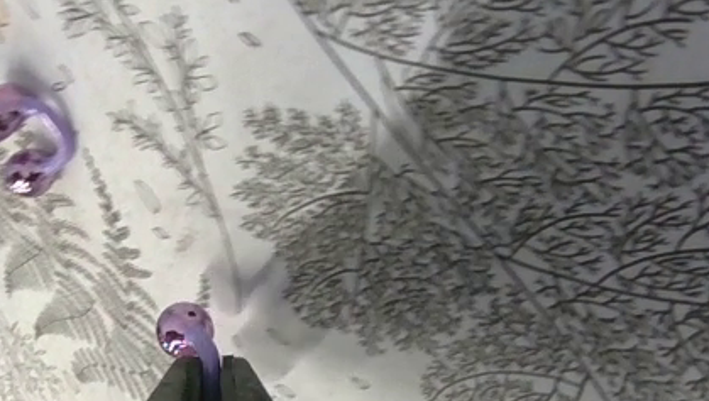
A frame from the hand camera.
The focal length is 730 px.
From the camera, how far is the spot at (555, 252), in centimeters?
11.2cm
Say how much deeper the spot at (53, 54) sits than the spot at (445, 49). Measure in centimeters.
5.4cm
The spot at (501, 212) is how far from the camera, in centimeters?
11.4cm
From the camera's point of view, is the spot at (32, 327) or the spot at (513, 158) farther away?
the spot at (32, 327)
